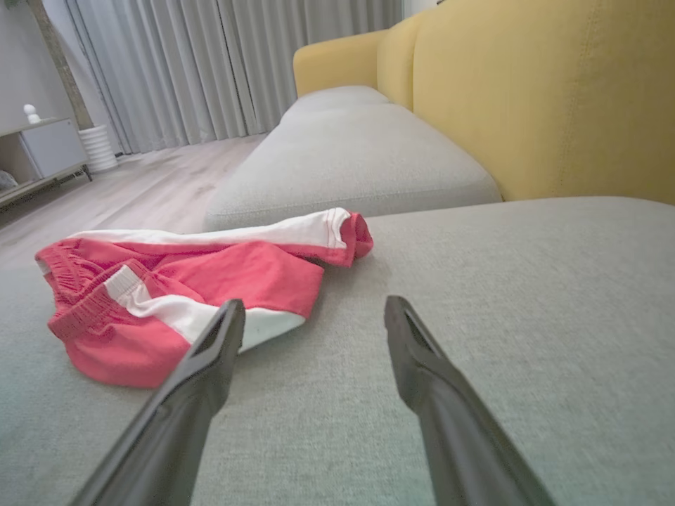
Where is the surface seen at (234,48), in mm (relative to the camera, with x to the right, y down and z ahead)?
(-949, -1880, 3249)

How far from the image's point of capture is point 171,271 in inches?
10.06

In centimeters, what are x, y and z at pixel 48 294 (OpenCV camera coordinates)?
(-30.2, 4.3, 33.4)

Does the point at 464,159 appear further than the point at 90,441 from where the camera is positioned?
Yes

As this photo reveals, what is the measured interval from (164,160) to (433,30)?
260.8 cm

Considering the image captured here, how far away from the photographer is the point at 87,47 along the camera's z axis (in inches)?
123.84

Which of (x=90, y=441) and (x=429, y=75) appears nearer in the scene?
(x=90, y=441)

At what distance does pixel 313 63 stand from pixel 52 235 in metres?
2.135

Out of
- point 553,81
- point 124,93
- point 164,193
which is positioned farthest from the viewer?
point 124,93

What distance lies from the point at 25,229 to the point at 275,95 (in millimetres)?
2419

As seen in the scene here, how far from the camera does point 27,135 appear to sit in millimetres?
2105

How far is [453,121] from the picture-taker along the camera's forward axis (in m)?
0.972

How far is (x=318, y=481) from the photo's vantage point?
0.154 meters

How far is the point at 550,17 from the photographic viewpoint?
52.0 centimetres

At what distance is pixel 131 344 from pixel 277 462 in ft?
0.377

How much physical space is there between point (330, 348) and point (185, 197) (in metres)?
1.965

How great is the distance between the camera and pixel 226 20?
3.159m

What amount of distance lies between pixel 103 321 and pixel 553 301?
1.012ft

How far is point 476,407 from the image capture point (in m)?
0.072

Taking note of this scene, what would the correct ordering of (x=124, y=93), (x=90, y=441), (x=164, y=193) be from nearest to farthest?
(x=90, y=441) → (x=164, y=193) → (x=124, y=93)

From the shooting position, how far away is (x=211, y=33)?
318.7cm

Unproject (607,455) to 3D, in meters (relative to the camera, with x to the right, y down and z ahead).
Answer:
(0.124, 0.093, 0.156)

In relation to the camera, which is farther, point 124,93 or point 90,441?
point 124,93
